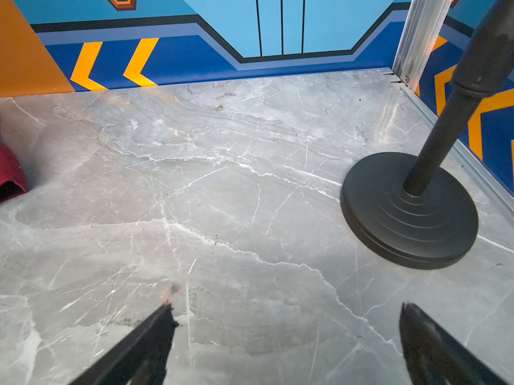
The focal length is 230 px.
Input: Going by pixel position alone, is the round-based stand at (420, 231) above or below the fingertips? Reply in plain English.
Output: The round-based stand at (420, 231) appears above the fingertips in the photo.
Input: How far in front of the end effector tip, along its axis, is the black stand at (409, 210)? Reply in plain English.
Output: That'd be 10 centimetres.
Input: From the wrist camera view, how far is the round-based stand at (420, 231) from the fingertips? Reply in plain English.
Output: Something like 14 centimetres.
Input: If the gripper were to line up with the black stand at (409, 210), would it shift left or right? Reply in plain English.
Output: The answer is right.
